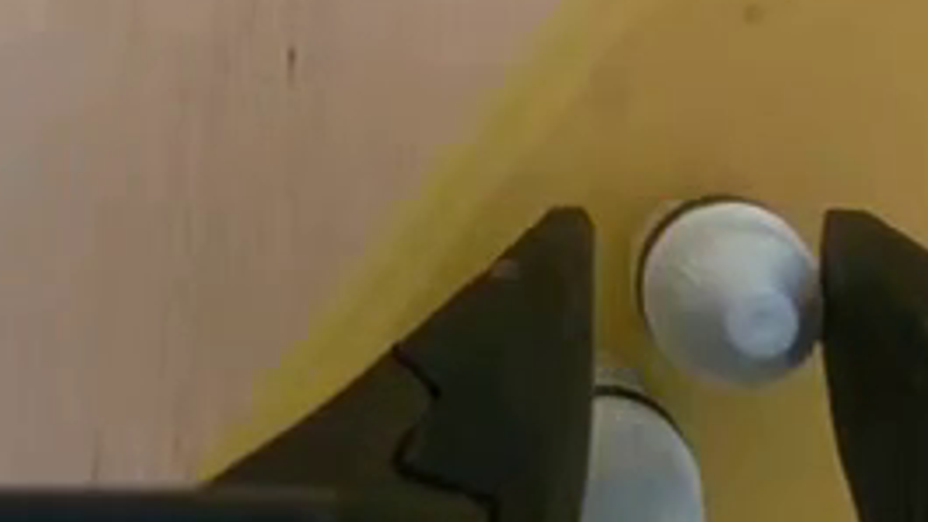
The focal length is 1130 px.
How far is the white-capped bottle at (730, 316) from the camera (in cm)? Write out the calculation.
Actual span ≈ 1.7 cm
Edge pixels: (730, 201), (730, 383)
Span in the image = 383 - 201 = 182 px
Distance = focal length · actual span / span in the image = 1130 · 1.7 / 182 = 10.6 cm
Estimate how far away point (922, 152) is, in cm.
14.6
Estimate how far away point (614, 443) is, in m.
0.11
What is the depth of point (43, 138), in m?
0.13
